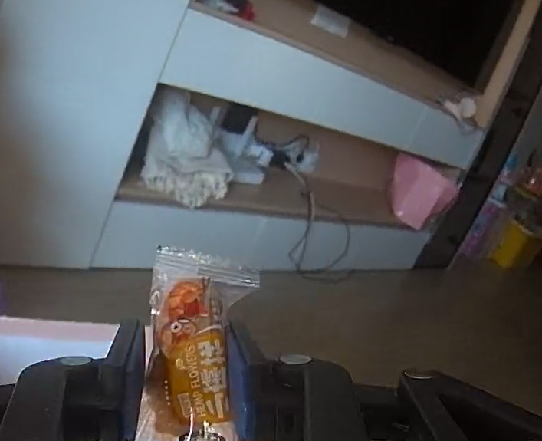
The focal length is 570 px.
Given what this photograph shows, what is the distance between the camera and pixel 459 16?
7.041ft

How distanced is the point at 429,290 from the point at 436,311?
18.9 centimetres

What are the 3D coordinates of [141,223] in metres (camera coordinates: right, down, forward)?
(-0.359, 0.009, 1.574)

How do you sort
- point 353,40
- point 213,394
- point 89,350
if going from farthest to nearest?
1. point 353,40
2. point 89,350
3. point 213,394

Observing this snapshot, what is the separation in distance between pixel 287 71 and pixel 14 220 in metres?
0.856

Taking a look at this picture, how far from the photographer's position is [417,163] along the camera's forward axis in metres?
2.472

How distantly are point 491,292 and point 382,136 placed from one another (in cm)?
150.8

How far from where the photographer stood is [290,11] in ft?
5.576

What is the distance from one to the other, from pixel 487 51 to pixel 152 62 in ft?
5.594

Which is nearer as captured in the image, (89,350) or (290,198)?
(89,350)

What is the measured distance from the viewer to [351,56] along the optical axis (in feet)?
6.294

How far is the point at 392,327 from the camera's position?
7.016ft

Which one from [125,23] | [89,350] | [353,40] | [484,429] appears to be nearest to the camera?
[484,429]

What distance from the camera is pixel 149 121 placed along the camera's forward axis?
1.583 m

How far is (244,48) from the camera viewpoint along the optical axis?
1.478m

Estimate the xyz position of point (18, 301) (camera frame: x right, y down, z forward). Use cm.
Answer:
(-60.8, 20.4, 129.9)

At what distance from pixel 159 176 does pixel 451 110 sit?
1.329 m

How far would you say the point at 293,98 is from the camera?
5.568 feet

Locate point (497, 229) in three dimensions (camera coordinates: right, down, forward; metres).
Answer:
(1.466, 0.069, 3.517)

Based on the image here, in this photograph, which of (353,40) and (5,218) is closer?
(5,218)

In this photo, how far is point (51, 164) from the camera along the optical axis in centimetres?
130.1

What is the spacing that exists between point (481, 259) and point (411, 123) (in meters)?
1.758

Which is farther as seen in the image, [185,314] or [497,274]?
[497,274]
